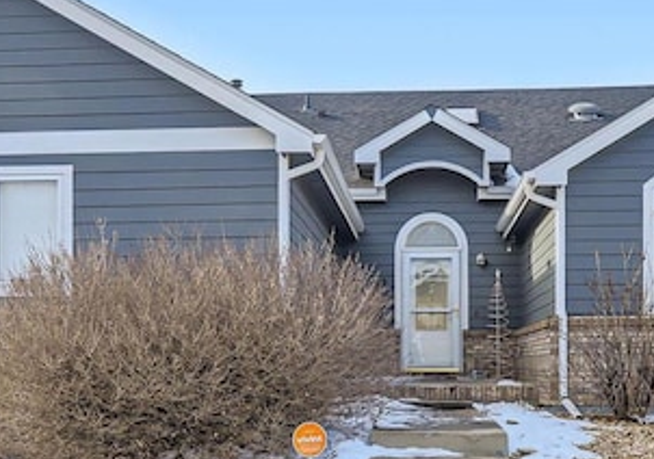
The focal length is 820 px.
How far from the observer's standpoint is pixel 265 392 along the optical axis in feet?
22.3

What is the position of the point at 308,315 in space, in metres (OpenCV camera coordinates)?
(-0.15, 0.74, 7.10)

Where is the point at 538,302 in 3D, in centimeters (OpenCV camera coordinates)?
(311, 107, 1199)

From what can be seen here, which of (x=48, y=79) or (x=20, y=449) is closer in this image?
(x=20, y=449)

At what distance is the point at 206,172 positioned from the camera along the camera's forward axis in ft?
30.8

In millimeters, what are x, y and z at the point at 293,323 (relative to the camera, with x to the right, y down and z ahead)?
(-278, 798, 6920)

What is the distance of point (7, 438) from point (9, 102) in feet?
13.9

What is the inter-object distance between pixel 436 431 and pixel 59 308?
135 inches

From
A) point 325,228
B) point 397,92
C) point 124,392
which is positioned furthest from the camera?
point 397,92

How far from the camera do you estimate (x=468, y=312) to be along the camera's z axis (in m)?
13.8

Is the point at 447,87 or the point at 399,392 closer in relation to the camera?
the point at 399,392

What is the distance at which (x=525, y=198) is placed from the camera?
11.0m

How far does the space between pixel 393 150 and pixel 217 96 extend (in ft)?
16.9

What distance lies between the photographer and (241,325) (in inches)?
267

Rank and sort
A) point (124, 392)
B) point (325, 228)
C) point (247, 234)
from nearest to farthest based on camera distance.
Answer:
1. point (124, 392)
2. point (247, 234)
3. point (325, 228)

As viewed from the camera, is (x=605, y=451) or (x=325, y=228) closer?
(x=605, y=451)

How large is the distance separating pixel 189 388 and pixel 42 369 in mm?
1225

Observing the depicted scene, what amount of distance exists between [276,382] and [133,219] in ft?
11.4

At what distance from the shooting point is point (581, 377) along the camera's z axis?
9703 mm

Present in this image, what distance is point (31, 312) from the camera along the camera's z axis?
6.99m

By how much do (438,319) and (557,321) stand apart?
13.0 feet

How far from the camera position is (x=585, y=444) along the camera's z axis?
24.2 ft

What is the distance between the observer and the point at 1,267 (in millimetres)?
9518
